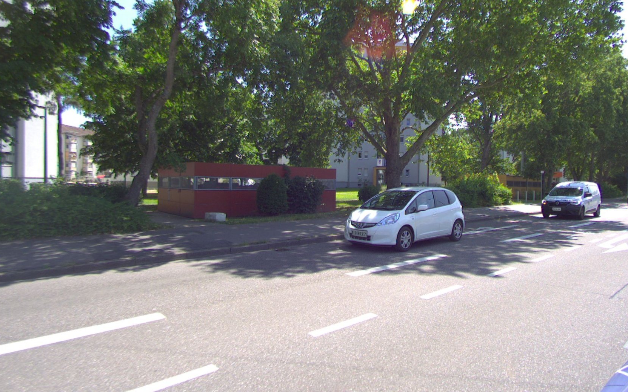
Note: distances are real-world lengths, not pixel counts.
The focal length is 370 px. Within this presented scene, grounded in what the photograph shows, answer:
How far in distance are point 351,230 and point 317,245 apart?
958 millimetres

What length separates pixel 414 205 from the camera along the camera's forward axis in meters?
9.43

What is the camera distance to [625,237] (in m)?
10.7

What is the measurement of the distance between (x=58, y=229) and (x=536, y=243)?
40.2ft

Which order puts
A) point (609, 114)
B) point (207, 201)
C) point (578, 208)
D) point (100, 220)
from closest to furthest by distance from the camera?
point (100, 220)
point (207, 201)
point (578, 208)
point (609, 114)

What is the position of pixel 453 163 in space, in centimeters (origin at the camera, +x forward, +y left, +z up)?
(3054, -1155, 265)

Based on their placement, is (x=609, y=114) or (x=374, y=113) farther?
(x=609, y=114)

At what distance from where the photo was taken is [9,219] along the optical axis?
29.9 ft

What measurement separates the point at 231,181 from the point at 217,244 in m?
7.79

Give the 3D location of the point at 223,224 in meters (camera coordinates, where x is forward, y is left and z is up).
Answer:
(12.15, 2.90, -0.88)

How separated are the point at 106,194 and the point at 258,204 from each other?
5644mm

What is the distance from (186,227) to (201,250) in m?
3.57

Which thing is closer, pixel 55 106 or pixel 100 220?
pixel 100 220

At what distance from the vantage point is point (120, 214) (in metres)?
10.7

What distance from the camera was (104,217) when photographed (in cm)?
1019

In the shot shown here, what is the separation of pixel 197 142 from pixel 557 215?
20.0 m

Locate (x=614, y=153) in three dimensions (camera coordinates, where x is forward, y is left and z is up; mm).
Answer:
(43815, -36390, 4961)

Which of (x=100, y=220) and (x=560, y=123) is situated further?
(x=560, y=123)

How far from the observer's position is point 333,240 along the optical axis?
10349 mm

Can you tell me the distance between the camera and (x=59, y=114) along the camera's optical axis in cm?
3406

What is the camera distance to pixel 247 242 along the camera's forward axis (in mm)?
9207

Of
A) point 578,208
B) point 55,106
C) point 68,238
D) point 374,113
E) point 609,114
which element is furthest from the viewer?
point 55,106

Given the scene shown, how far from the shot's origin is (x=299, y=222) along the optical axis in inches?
525
